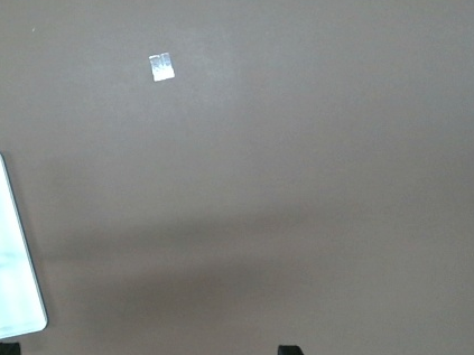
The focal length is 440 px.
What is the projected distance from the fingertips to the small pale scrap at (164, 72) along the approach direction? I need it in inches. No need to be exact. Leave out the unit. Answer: 15
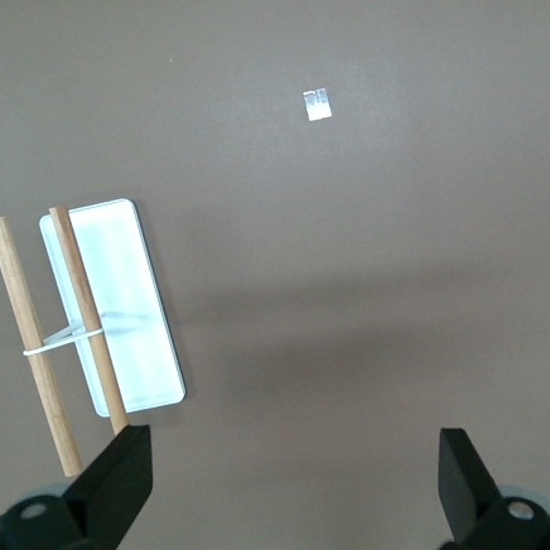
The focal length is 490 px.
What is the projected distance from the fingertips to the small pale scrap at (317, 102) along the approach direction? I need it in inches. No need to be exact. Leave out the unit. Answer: 15
